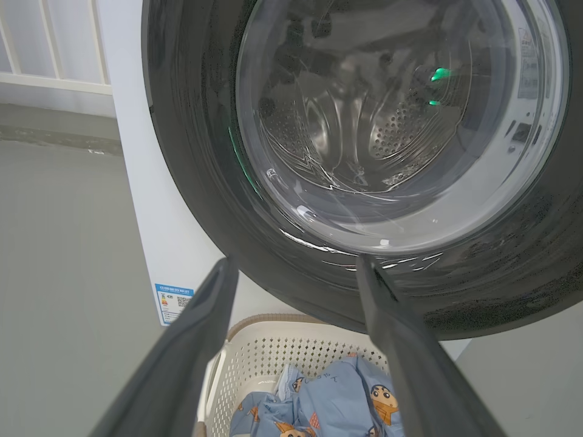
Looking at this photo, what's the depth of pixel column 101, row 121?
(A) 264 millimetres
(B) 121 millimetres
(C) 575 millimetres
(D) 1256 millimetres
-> (D) 1256 millimetres
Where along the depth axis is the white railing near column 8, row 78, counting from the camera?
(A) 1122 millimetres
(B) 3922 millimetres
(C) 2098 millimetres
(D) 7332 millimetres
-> (A) 1122 millimetres
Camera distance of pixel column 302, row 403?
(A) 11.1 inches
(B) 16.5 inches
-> (B) 16.5 inches
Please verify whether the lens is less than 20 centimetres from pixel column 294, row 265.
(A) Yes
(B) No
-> (B) No
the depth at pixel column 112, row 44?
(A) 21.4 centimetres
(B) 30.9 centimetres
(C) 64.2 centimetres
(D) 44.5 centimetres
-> (B) 30.9 centimetres
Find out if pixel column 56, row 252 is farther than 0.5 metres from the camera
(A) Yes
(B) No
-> (A) Yes
